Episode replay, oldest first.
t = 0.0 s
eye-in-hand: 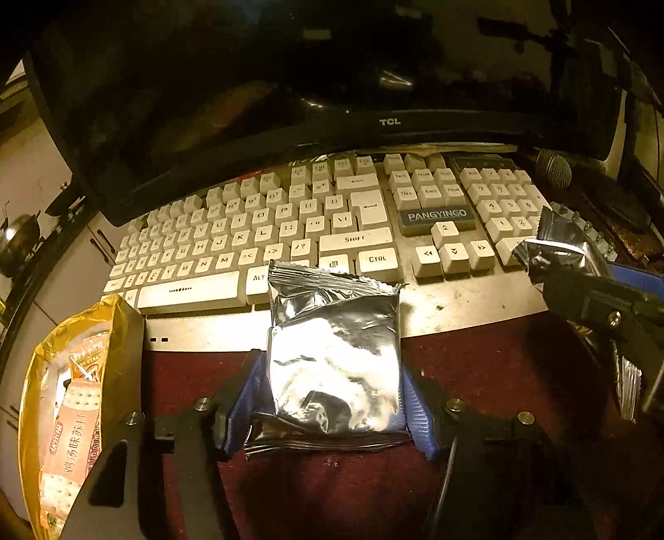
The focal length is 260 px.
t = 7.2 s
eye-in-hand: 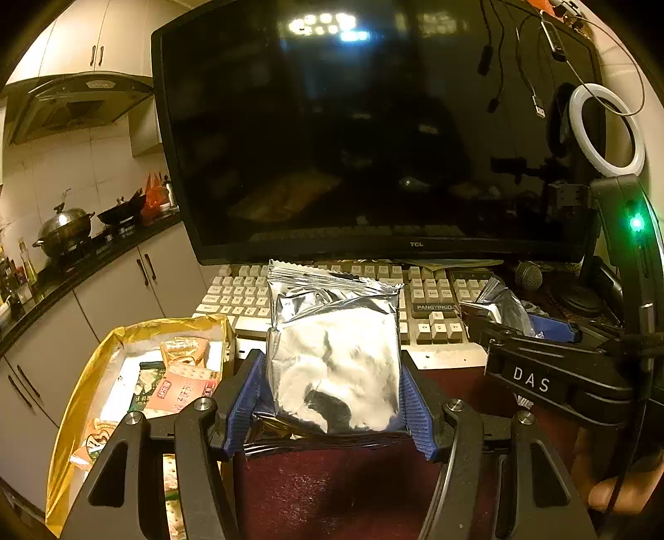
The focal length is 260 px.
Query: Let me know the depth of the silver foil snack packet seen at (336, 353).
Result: 4 inches
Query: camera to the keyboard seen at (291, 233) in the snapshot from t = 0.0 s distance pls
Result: 7 inches
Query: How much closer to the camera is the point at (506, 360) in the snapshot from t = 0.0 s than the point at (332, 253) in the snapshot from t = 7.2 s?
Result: 10 inches
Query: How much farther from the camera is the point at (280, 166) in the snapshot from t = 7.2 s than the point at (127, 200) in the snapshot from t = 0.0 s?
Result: 3 inches
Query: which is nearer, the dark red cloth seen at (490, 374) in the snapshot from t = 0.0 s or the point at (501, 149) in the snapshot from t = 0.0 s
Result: The dark red cloth seen at (490, 374) in the snapshot from t = 0.0 s
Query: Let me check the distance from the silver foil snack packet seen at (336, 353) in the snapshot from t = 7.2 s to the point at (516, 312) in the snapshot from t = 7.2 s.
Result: 6 inches
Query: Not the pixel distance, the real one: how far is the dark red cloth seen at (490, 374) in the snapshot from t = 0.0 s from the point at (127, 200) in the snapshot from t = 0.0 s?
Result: 15 inches
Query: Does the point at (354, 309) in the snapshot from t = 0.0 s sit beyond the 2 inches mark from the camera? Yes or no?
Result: Yes
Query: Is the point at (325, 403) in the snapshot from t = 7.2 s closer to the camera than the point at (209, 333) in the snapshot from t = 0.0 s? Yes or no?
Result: Yes
